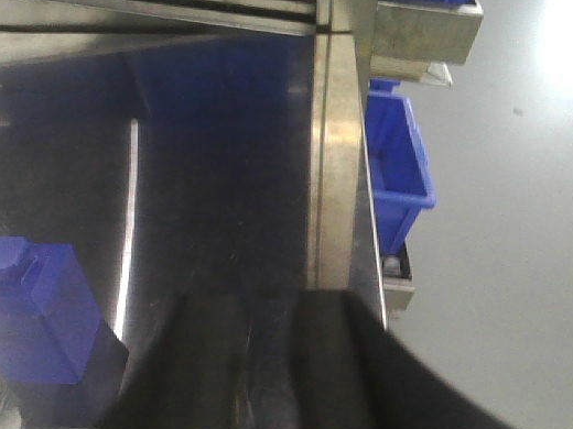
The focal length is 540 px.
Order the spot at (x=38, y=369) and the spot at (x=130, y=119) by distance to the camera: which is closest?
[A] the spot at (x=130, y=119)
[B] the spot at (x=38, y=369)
B
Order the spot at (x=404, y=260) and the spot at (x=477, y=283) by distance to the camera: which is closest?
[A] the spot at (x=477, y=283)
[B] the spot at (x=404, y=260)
B
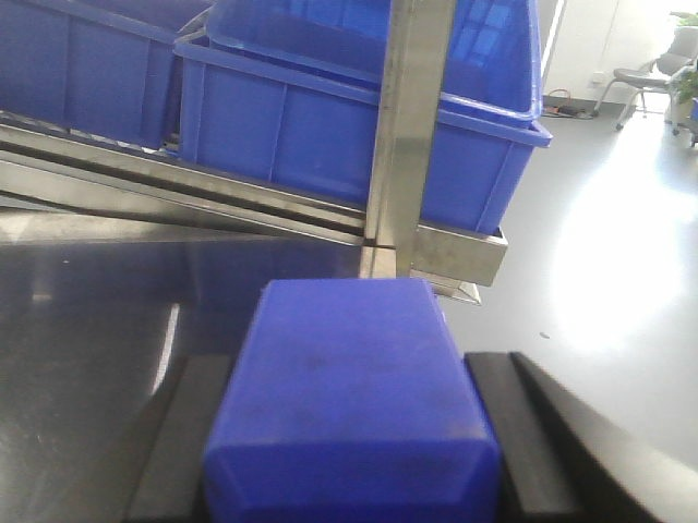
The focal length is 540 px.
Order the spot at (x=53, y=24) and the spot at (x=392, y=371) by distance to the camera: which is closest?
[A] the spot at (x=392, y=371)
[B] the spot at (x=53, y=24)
A
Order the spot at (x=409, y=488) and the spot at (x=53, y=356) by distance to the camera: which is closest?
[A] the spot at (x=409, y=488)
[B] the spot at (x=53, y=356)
A
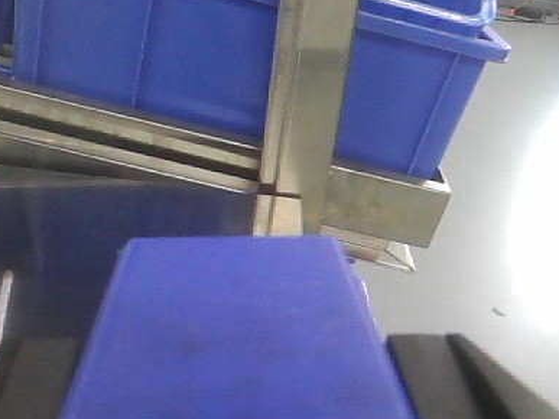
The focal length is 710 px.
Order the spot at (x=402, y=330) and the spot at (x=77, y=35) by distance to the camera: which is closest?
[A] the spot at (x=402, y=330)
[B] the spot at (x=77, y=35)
B
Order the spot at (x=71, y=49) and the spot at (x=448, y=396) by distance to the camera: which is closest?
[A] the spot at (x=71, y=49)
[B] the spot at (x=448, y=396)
B
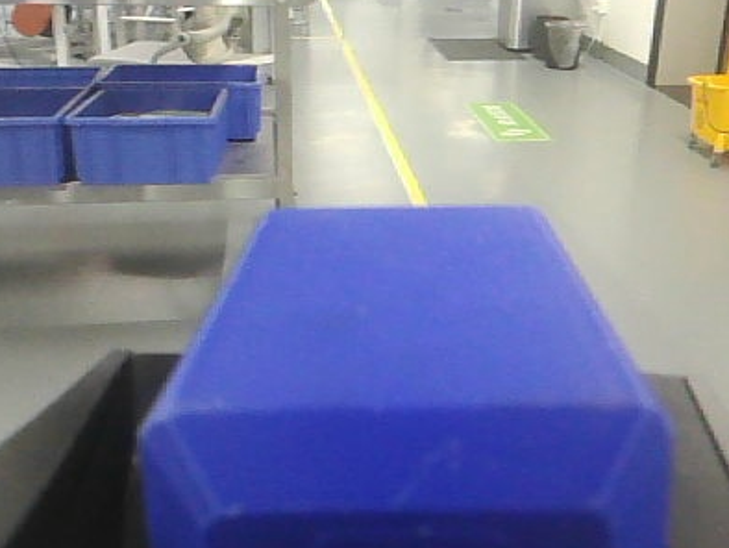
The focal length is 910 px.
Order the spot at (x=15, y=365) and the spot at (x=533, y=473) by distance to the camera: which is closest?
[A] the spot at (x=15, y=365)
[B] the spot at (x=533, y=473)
B
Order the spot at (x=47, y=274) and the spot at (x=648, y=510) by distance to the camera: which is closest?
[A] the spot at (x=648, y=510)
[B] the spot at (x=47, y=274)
A
